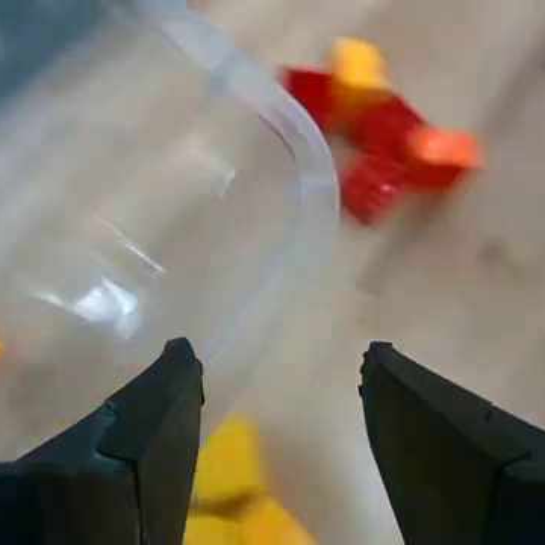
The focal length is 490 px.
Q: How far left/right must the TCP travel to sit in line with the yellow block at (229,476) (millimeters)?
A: Maybe 14 millimeters to the left.
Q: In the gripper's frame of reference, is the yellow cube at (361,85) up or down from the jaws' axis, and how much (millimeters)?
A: Move the gripper 63 millimeters up.
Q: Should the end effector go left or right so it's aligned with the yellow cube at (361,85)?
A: For the yellow cube at (361,85), it's right.
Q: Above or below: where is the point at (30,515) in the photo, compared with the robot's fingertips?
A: In the photo, the point at (30,515) is below the robot's fingertips.
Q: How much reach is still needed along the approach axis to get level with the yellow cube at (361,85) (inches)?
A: 7.6 inches.
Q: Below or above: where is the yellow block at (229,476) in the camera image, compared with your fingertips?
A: In the camera image, the yellow block at (229,476) is below the fingertips.
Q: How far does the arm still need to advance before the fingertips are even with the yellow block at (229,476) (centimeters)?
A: Looks like 7.0 centimeters.
